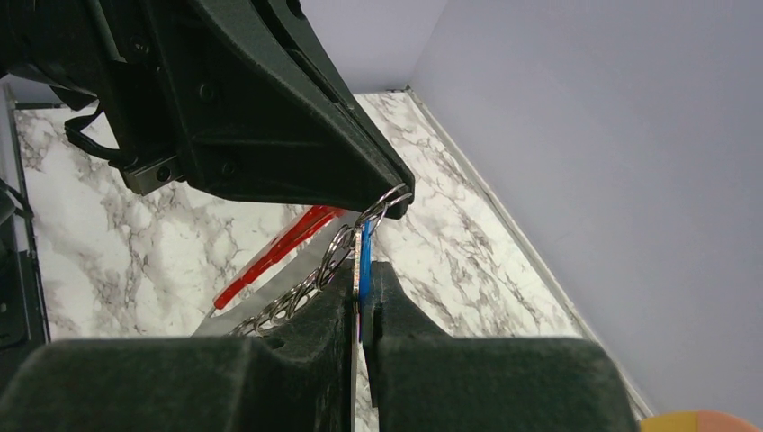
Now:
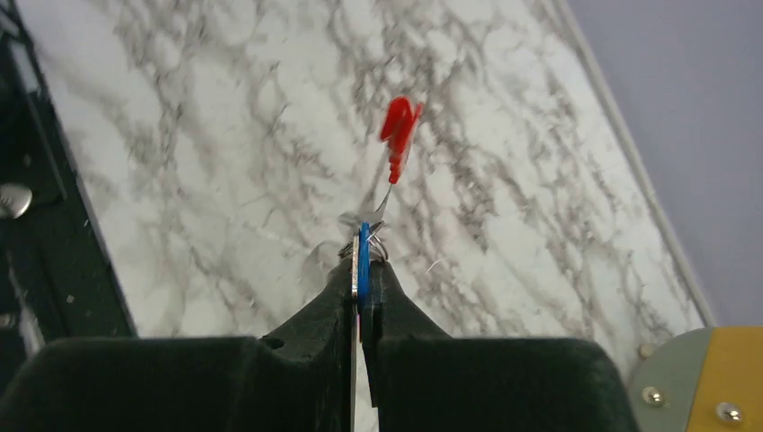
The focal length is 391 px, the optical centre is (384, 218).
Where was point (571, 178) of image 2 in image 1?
[493, 297]
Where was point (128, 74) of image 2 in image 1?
[106, 233]
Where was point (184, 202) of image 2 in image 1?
[138, 336]
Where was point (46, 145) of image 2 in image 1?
[23, 293]
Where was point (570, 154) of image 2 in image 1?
[489, 276]
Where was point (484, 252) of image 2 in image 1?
hidden
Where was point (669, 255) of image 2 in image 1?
hidden
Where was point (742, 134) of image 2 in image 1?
[617, 248]
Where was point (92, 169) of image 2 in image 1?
[59, 312]
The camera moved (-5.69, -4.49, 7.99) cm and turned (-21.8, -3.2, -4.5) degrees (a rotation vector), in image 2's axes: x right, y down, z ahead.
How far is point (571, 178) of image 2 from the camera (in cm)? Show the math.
Same point in image 1: (493, 297)
Lens distortion: small
Corrected for the turn = (493, 297) rotated by (21.8, 3.2, 4.5) degrees = (515, 156)
Parallax in x = 515 - 571 = -56 px
Pixels from centre = 515 - 384 = 131 px
Depth = (focal length · move right - pixels from centre · move ahead) / parallax = (391 · (-5.69) - 131 · 7.99) / (-56) = (-2224.79 - 1046.69) / (-56) = -3271.48 / (-56) = 58.4 cm
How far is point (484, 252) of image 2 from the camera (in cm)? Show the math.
Same point in image 1: hidden, so can't triangulate
Depth ≈ 49.2 cm
